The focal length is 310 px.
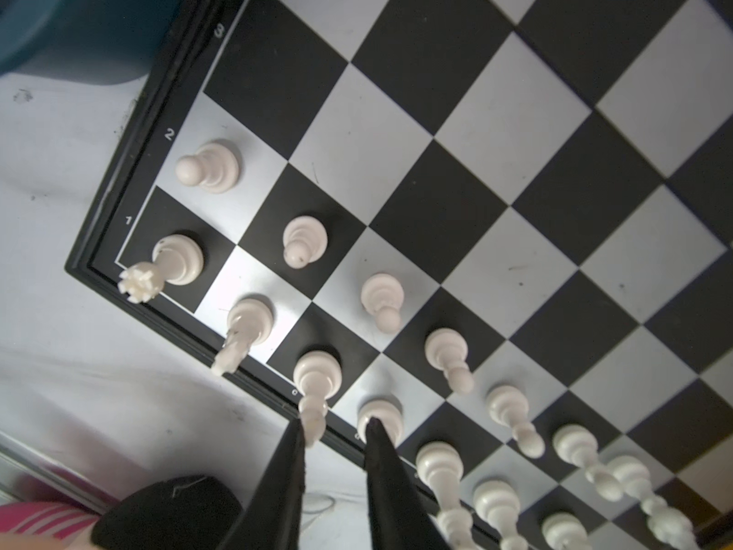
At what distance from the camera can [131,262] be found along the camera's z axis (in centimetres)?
11.3

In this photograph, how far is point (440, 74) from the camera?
10.0 cm

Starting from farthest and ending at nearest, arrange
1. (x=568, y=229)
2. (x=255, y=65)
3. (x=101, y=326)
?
(x=101, y=326) > (x=568, y=229) > (x=255, y=65)

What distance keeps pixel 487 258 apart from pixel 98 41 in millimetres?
133

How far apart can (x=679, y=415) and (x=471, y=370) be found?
9.1cm

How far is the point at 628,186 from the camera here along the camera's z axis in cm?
11.5

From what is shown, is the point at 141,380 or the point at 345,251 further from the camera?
the point at 141,380

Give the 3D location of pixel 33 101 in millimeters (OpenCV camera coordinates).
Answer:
(-136, -66, 108)

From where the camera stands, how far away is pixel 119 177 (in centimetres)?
10.0

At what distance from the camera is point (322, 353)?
0.127 metres

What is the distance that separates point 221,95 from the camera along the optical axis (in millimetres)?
96

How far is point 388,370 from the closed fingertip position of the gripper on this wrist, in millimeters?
44

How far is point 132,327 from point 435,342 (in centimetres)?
14.5

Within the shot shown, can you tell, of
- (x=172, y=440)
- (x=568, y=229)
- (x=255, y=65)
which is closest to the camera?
(x=255, y=65)

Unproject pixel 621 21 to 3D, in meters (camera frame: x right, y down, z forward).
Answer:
(0.076, -0.072, 0.099)

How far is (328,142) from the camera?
103mm

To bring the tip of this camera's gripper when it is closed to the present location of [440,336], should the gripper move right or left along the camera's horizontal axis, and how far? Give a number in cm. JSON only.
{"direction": "right", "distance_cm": 4.0}

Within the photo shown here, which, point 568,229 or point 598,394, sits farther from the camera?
point 598,394

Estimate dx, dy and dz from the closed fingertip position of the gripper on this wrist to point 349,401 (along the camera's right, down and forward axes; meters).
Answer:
(0.004, 0.006, 0.042)

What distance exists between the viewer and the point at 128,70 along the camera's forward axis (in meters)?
0.090

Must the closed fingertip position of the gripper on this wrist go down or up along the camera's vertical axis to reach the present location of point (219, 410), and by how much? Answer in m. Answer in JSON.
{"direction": "down", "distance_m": 0.022}

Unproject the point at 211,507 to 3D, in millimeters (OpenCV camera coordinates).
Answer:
(-77, 107, 149)

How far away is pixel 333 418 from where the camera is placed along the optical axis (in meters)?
0.141

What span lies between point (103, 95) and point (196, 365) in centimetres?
12.0

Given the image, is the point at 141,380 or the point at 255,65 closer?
the point at 255,65

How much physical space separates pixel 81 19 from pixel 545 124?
0.131 meters

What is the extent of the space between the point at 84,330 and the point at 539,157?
21.3cm
